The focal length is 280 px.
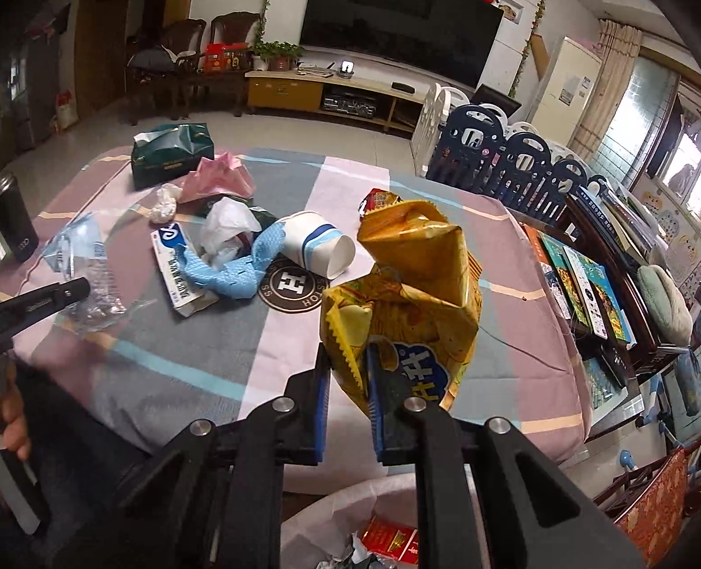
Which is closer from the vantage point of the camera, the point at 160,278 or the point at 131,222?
the point at 160,278

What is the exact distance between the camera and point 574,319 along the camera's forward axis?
33.4cm

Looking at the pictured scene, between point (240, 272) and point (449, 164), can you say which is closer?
point (240, 272)

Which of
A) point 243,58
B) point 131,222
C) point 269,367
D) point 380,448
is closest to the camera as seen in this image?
point 380,448

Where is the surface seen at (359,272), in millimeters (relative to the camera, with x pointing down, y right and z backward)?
(-15, 11, -337)

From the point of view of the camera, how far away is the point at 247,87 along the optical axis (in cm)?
176.1

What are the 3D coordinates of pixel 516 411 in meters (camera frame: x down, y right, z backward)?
(0.145, 0.188, -0.247)

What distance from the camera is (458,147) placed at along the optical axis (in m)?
1.341

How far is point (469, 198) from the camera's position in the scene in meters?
0.548

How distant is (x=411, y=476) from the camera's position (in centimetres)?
18.6

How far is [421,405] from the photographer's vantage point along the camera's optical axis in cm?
7.2

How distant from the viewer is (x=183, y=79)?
1537 mm

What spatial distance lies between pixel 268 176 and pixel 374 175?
0.665 ft

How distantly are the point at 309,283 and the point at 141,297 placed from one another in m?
0.202

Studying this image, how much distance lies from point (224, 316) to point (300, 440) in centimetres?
22.9

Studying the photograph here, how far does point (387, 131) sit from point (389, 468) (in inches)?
96.75

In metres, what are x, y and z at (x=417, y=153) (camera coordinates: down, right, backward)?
(-0.925, 0.475, -1.746)

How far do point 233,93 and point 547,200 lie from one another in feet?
9.410

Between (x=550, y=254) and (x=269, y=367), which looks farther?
(x=550, y=254)

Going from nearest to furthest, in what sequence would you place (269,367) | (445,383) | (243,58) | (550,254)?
(445,383) → (269,367) → (550,254) → (243,58)

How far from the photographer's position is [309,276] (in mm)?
319

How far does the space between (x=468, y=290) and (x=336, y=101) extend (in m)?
2.374

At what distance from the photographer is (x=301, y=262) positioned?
0.301 m
